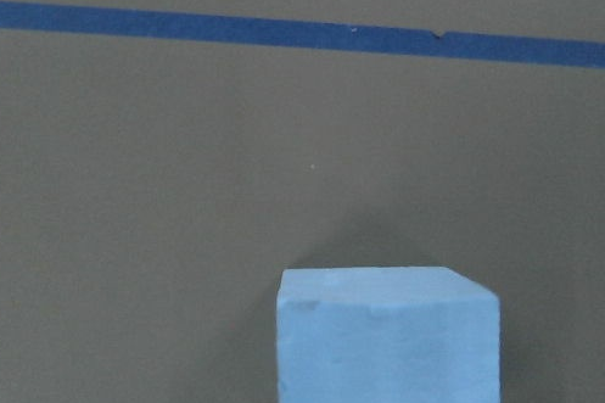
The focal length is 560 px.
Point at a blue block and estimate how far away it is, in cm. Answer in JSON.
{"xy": [390, 350], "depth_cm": 15.1}
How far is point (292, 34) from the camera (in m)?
0.209
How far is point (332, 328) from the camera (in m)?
0.151
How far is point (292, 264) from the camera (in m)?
0.212
